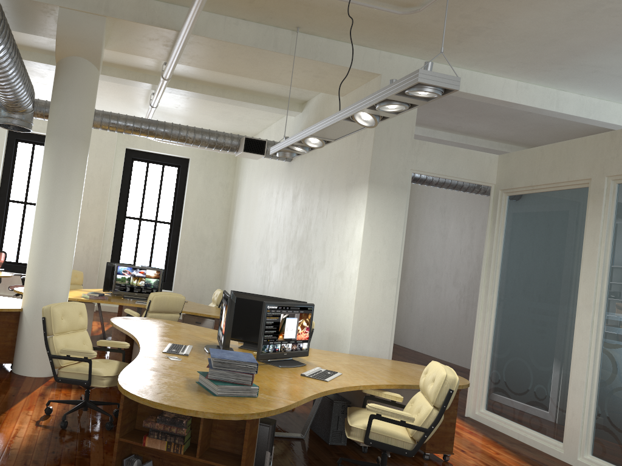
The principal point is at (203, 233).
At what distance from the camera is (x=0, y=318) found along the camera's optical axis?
243 inches

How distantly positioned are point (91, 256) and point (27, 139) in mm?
3173

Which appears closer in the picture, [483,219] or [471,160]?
[471,160]

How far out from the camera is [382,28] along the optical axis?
612cm

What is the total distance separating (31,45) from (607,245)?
25.6ft

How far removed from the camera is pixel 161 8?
6.17 m

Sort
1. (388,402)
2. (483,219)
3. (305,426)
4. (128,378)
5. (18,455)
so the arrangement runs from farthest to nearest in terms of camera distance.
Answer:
(483,219) > (305,426) > (388,402) > (18,455) > (128,378)

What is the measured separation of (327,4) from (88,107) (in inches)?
114

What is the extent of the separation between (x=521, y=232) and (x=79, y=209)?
17.6 ft

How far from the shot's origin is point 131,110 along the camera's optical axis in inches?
444

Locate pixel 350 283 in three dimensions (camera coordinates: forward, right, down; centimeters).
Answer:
(675, 185, 64)

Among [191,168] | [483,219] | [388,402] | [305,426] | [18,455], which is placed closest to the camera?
[18,455]

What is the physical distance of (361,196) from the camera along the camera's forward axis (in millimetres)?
6794

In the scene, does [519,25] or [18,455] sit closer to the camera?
[18,455]

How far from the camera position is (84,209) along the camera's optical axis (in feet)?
41.0

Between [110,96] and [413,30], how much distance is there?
6074 mm

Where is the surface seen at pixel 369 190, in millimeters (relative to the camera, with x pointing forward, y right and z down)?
(6653, 2046, -521)

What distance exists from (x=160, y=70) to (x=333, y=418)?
5.86 metres

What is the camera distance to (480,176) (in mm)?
6968

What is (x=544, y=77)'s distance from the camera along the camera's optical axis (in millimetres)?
6907

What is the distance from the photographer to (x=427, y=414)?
3.89 m

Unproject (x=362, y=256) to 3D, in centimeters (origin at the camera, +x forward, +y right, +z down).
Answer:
(662, 195, 29)

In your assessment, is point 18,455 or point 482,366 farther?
point 482,366
